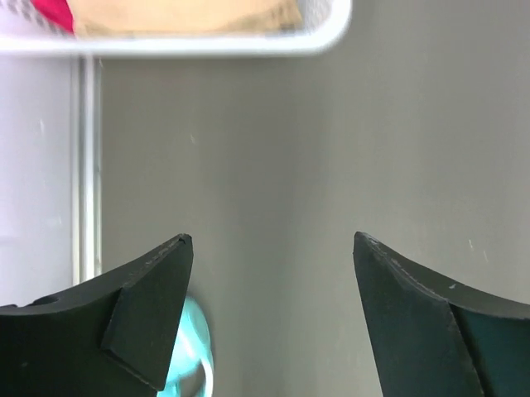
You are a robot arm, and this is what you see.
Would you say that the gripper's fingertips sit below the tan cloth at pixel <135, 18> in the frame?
Yes.
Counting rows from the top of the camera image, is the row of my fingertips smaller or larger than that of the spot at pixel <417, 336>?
The row number is smaller for the fingertips.
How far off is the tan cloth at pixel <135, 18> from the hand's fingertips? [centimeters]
The tan cloth at pixel <135, 18> is 31.0 cm away.
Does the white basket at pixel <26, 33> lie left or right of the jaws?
That's left.
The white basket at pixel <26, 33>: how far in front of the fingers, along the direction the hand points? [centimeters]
Close to 26.4 cm.
